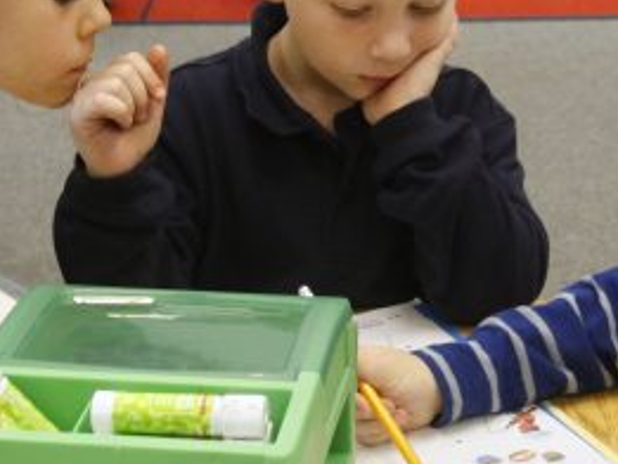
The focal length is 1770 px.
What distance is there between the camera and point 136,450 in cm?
88

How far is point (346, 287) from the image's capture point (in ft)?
5.51

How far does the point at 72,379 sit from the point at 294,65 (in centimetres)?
74

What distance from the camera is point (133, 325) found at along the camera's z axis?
3.44ft

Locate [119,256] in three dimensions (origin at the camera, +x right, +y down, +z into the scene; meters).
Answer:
(-0.16, 0.02, 1.51)

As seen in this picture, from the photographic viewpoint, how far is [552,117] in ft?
13.2

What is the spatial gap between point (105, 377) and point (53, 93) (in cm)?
45

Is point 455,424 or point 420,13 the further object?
point 420,13

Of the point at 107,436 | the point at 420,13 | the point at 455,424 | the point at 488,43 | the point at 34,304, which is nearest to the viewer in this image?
the point at 107,436

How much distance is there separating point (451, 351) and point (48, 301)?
371mm

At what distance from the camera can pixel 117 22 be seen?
15.5ft

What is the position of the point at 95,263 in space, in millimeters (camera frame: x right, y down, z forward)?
(-183, 27, 1516)

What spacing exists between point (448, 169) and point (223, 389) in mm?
638

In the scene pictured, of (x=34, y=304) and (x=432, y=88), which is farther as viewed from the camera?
(x=432, y=88)

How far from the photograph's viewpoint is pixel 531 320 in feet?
4.44

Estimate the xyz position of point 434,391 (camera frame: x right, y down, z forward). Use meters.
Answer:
(0.09, 0.12, 1.30)

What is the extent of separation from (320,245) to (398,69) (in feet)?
0.65

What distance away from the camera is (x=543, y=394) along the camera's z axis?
134 cm

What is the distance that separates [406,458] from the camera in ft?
3.99

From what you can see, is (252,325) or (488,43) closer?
(252,325)

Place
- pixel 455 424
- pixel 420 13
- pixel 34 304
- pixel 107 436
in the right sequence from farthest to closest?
pixel 420 13
pixel 455 424
pixel 34 304
pixel 107 436

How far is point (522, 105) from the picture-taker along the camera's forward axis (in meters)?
4.10

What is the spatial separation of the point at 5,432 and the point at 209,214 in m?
0.78
